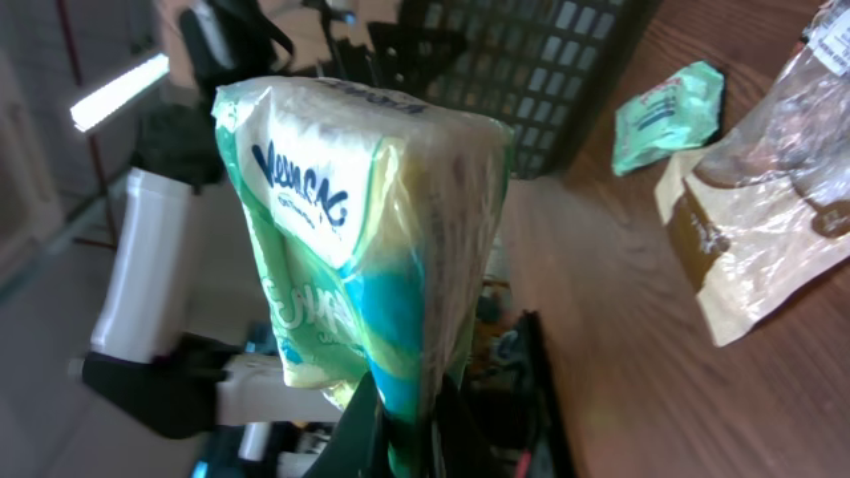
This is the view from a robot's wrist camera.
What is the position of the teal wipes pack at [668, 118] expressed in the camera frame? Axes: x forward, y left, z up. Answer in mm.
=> (360, -208, 100)
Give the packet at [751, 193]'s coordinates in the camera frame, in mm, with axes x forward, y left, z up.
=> (271, -209, 28)
